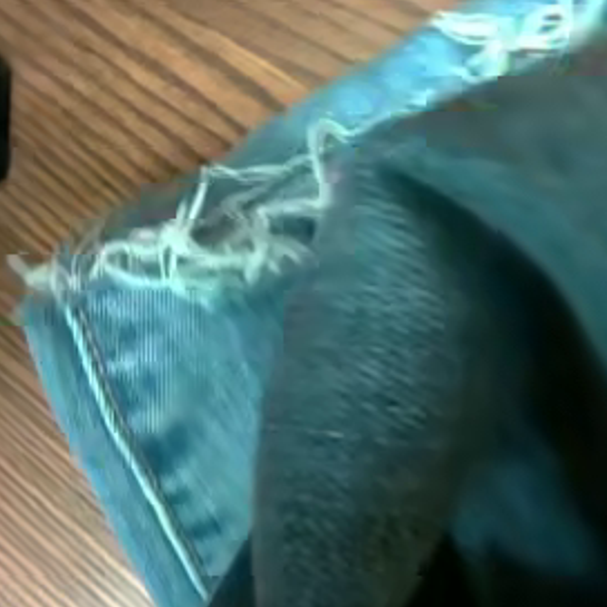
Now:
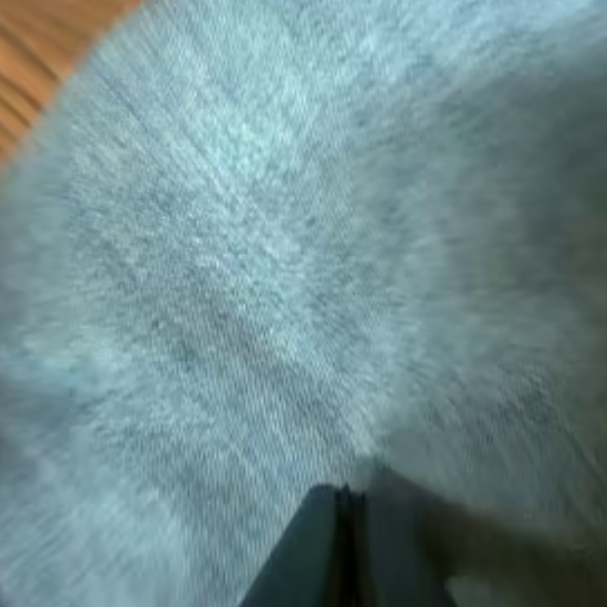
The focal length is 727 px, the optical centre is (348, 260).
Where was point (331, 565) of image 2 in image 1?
on the gripper
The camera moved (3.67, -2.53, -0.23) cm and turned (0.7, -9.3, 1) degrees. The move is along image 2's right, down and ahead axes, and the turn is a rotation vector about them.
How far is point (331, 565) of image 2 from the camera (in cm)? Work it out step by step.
Same point in image 1: it moves with the camera, so can't triangulate
Depth by eye ≈ 7.0 cm
